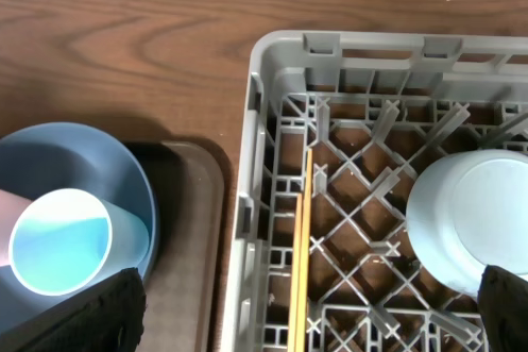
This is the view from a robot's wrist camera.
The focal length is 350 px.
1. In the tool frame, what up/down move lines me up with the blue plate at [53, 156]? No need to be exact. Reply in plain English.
Go 6 cm down.
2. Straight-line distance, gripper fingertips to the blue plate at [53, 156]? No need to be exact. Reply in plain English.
The gap is 36 cm.
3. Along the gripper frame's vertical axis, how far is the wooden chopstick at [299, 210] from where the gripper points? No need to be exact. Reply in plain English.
Go 9 cm down.
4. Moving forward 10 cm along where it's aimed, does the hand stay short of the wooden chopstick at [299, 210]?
yes
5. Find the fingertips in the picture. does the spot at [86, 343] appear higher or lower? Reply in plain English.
The spot at [86, 343] is lower in the picture.
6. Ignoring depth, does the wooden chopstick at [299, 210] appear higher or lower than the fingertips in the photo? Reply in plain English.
In the photo, the wooden chopstick at [299, 210] appears higher than the fingertips.
